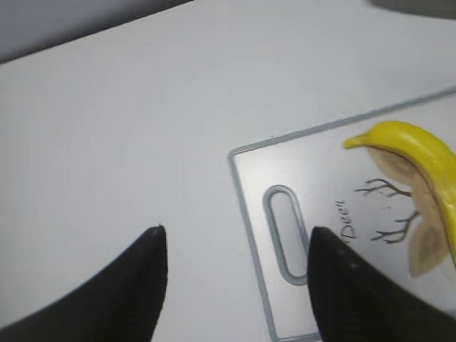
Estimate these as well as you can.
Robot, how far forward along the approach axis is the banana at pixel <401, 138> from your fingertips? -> roughly 253 mm
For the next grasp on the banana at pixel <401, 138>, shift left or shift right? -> right
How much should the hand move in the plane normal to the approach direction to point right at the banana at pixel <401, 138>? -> right by 176 mm, then down by 35 mm
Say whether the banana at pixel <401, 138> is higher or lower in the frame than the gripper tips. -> higher
